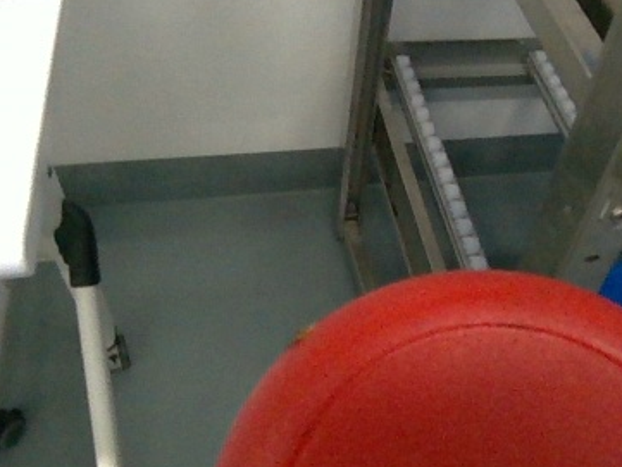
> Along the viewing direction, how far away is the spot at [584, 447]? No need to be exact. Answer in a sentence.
Relative to the camera, the spot at [584, 447] sits at a depth of 70 millimetres.
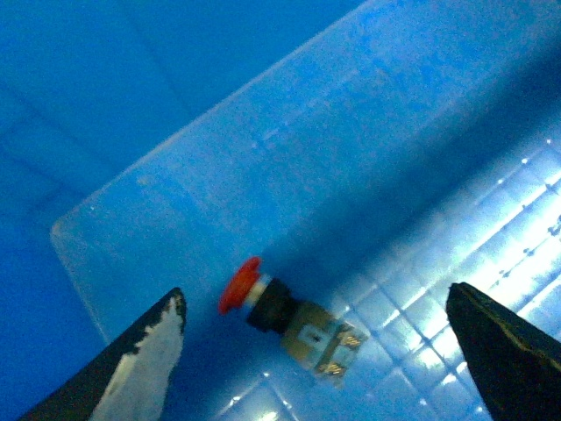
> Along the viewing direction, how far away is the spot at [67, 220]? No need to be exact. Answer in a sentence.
Relative to the camera, the spot at [67, 220] sits at a depth of 240 millimetres.
